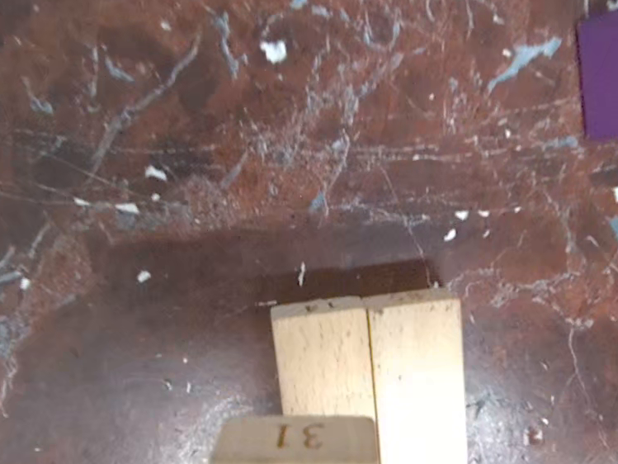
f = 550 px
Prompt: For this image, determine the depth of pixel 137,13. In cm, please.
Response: 14.5 centimeters.

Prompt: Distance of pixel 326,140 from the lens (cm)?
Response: 15.1 centimeters.

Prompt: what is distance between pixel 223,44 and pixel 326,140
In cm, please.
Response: 3.4 centimeters.

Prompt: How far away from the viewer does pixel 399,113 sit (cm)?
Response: 15.2 centimeters.

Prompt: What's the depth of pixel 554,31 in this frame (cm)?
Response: 15.4 centimeters.

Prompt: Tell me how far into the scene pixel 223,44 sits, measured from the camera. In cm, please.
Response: 14.7 centimeters.

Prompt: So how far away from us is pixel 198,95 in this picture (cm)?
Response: 14.8 centimeters.

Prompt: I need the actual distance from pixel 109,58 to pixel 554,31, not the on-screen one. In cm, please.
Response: 11.6 centimeters.

